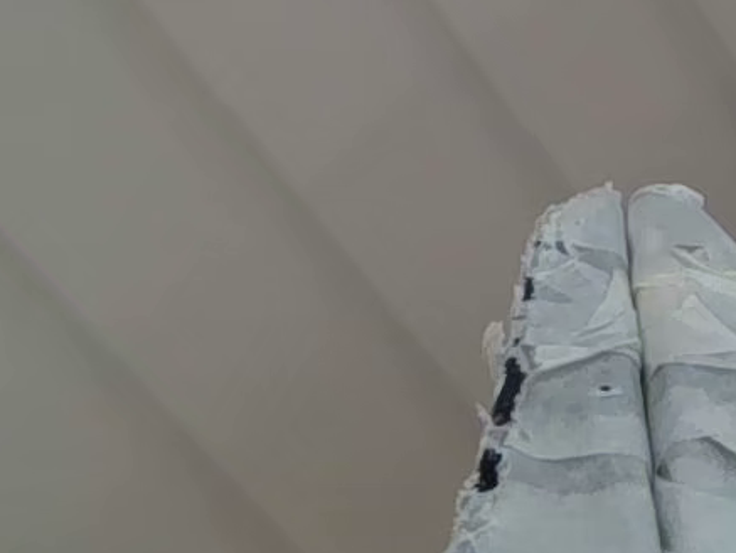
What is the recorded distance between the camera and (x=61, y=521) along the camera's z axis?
1.140ft

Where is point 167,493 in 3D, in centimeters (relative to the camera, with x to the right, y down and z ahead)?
(-6.1, 6.8, 35.4)

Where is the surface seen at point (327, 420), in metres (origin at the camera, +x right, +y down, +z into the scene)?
(-0.012, 0.047, 0.364)

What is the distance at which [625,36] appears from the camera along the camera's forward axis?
372 millimetres

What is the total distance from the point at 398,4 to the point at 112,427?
158 mm

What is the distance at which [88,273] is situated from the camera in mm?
340

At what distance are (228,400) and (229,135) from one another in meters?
0.082

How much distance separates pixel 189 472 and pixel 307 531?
0.044m

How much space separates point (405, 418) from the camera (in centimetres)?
37.1

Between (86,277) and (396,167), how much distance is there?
0.100m

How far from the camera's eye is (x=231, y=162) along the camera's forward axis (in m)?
0.345

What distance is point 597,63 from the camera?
37.1 cm

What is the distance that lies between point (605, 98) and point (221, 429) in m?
0.169

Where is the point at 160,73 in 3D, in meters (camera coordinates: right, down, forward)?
(-0.059, -0.060, 0.337)

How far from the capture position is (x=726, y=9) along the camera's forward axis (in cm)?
38.0

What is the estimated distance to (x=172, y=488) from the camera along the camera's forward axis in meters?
0.354

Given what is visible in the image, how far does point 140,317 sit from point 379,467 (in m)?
0.092

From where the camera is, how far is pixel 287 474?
0.363 metres
